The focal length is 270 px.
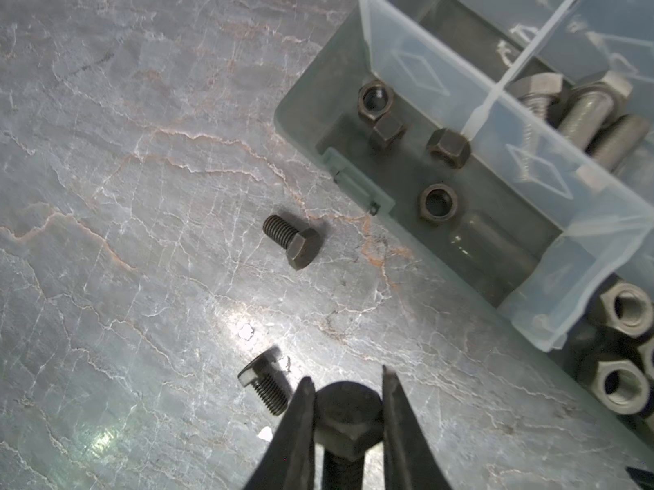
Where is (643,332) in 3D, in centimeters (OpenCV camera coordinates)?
(16.0, 4.2, 13.0)

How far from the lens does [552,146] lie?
104 millimetres

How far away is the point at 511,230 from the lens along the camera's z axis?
0.151 meters

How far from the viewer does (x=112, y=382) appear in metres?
0.202

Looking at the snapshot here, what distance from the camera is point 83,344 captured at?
20.8cm

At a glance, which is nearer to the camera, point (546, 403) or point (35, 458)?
point (546, 403)

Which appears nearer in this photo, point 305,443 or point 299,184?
point 305,443

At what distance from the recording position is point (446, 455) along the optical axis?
154 millimetres

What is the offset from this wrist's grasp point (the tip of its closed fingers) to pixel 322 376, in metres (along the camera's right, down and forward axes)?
(-0.009, 0.026, 0.075)

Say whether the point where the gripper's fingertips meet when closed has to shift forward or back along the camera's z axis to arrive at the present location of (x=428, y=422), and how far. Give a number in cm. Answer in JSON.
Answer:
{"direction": "forward", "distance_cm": 6.1}

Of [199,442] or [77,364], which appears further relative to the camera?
[77,364]

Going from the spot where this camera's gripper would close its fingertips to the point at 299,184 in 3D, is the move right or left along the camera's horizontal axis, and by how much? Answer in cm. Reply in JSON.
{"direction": "left", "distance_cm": 2.4}

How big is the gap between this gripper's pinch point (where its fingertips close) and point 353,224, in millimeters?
98

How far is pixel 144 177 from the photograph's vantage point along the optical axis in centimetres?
20.4

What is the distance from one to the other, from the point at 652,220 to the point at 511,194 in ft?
0.205

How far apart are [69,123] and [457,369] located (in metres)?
0.315

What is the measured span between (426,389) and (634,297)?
11.4 cm

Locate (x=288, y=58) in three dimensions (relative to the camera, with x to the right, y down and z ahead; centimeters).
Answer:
(-2.5, -11.8, 18.7)

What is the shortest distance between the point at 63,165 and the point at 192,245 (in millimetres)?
122

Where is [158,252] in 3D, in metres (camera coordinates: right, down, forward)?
(-0.115, 0.004, 0.199)

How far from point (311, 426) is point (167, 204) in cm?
17.8

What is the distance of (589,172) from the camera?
3.91 inches

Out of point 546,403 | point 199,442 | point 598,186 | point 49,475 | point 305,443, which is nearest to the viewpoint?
point 305,443

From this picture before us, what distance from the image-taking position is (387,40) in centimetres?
13.0

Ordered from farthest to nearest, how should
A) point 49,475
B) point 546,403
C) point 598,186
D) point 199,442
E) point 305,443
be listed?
point 49,475
point 199,442
point 546,403
point 598,186
point 305,443

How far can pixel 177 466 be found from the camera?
18.8cm

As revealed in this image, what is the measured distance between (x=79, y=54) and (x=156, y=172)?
113 millimetres
